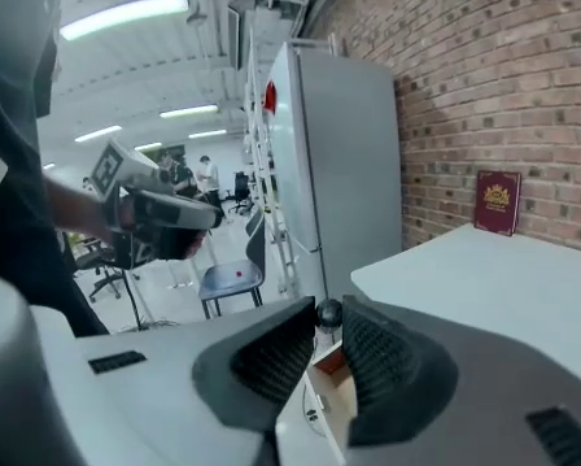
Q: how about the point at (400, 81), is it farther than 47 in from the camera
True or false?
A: False.
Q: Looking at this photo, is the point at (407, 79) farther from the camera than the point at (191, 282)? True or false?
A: False.
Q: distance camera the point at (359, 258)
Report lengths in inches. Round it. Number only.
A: 36
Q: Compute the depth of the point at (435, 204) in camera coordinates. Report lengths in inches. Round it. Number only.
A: 30
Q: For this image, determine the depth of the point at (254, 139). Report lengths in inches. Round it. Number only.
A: 74
